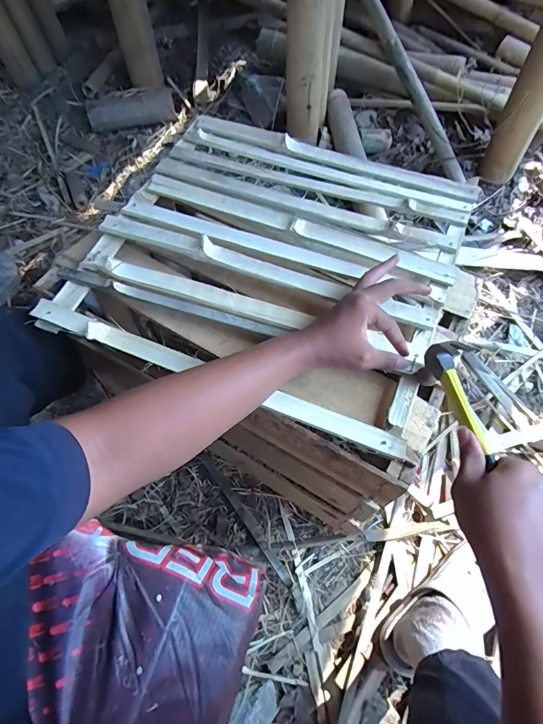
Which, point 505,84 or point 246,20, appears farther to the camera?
point 246,20

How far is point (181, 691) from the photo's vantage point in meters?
0.46

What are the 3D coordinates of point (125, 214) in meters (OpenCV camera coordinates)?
(-0.226, -0.228, 0.622)

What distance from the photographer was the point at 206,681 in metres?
0.47

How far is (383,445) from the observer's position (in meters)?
0.45

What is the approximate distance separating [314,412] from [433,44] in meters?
1.56

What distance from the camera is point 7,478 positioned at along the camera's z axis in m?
0.28

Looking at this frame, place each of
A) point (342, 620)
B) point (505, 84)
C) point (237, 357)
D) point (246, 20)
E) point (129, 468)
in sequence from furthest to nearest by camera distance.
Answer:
point (246, 20), point (505, 84), point (342, 620), point (237, 357), point (129, 468)

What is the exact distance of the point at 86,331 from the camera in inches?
19.86

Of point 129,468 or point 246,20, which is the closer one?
point 129,468

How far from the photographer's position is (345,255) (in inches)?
23.69

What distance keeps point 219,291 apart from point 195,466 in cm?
40.5

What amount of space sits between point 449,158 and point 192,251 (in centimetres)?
91.2

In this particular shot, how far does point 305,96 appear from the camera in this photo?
1.04m

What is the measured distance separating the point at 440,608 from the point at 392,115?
1.30 metres

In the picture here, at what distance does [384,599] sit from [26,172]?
139.7 cm

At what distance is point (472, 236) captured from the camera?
1.02 metres

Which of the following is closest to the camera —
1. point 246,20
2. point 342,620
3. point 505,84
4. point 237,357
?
point 237,357

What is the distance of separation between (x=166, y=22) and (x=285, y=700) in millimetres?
1905

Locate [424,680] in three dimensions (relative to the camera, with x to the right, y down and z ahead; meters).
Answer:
(0.185, 0.386, 0.487)

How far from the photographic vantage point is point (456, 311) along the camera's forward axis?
0.58 meters

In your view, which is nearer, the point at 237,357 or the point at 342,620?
the point at 237,357

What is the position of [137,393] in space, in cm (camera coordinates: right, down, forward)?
(-12.9, 3.0, 38.7)
